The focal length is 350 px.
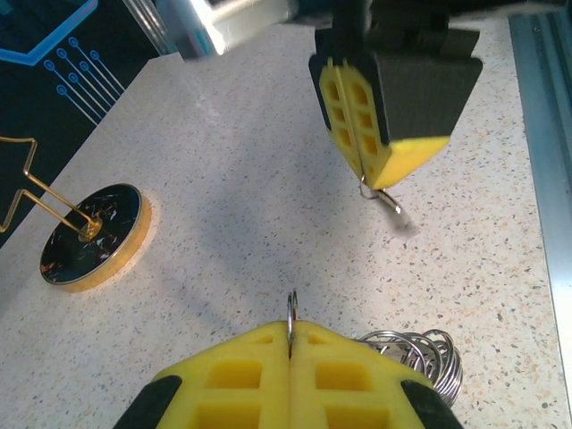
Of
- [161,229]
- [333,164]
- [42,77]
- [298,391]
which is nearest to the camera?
[298,391]

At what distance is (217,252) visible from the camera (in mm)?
366

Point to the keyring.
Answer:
(291,311)

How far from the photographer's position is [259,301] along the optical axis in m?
0.312

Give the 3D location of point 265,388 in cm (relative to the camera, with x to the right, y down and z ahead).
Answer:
(-0.4, 3.1, 6.2)

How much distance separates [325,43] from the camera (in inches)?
5.99

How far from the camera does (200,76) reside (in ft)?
2.110

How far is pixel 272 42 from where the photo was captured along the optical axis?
61.8 centimetres

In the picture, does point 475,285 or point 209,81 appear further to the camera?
point 209,81

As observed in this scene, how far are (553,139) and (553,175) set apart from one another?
1.63 inches

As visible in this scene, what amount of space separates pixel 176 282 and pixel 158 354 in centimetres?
7.3

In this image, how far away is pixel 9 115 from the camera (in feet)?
1.826

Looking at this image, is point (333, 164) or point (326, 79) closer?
point (326, 79)

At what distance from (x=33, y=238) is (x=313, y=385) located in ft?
1.981

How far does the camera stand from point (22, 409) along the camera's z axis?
338mm

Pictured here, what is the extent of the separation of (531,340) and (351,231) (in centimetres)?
15.3

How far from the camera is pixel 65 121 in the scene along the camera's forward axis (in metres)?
0.636

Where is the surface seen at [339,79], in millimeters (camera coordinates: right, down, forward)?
(23, -58, 150)
